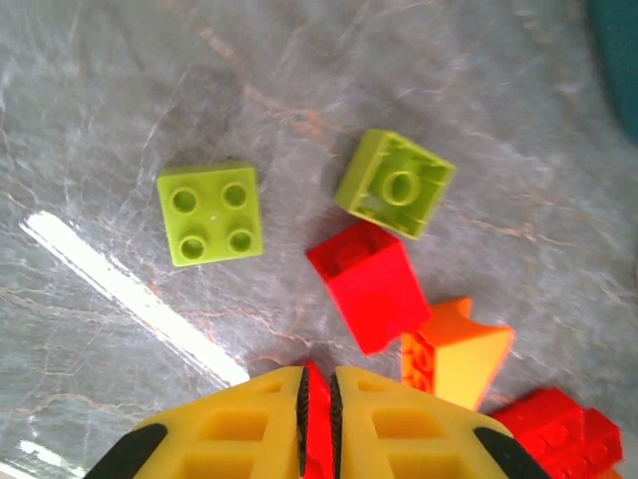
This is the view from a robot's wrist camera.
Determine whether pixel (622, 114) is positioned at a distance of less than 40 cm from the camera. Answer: Yes.
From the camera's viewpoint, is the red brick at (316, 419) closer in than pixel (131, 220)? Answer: No.
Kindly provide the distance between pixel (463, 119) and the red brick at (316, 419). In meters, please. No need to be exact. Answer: A straight line from pixel (463, 119) to the red brick at (316, 419) would be 0.15 m long.
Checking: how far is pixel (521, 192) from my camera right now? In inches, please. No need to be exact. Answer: From the viewpoint of this photo, pixel (521, 192) is 7 in away.
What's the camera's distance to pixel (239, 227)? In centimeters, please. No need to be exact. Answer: Pixel (239, 227) appears at a camera distance of 13 cm.
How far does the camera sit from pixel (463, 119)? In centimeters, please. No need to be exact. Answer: The camera is separated from pixel (463, 119) by 17 cm.
